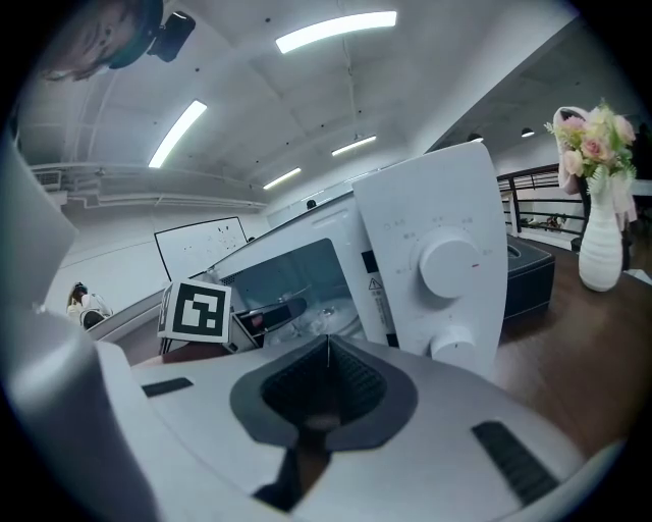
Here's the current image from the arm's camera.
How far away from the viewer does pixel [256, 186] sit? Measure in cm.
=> Approx. 422.7 centimeters
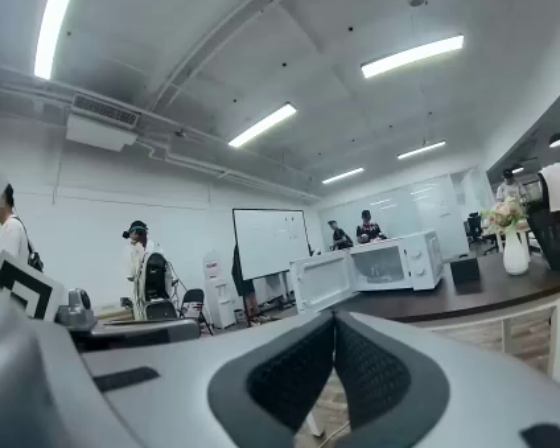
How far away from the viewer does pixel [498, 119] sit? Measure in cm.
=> Approx. 219.8 centimeters
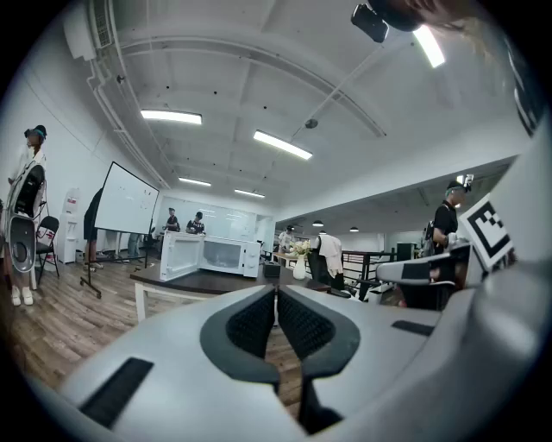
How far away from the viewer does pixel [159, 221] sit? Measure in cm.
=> Approx. 437.5 centimeters
